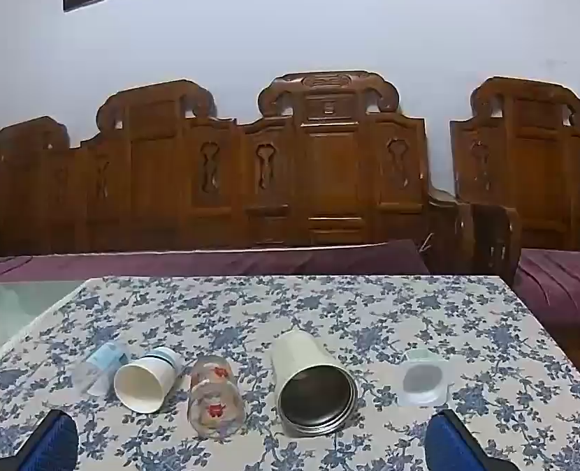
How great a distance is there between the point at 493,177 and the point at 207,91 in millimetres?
1139

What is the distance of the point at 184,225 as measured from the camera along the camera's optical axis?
65.05 inches

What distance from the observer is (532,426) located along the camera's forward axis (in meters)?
0.424

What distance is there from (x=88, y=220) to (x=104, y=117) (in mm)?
453

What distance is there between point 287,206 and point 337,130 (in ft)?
1.121

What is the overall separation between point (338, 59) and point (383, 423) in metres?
1.409

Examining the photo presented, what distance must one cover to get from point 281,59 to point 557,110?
3.614 ft

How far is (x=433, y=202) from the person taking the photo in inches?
51.68

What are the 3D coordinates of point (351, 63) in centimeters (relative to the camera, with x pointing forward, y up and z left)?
(154.6, 66.0, -24.0)

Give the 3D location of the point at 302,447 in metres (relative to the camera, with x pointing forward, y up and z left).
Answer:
(0.430, -0.230, -0.017)

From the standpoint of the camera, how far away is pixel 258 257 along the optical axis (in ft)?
4.830

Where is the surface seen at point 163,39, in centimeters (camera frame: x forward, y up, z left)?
(160.5, 83.1, 49.7)

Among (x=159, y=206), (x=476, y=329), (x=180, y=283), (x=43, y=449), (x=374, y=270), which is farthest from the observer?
(x=159, y=206)

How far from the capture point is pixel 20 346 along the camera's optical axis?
66.6 cm

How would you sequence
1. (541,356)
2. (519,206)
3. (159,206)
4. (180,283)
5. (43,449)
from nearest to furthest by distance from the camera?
(43,449), (541,356), (180,283), (519,206), (159,206)

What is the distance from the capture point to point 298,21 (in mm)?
1532

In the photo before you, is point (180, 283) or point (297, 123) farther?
point (297, 123)

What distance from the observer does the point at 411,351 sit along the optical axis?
610 millimetres

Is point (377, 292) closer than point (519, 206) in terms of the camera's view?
Yes

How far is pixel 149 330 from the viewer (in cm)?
71.7

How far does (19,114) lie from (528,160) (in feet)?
7.384

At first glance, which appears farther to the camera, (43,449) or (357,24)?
(357,24)

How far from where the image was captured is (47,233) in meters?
1.748
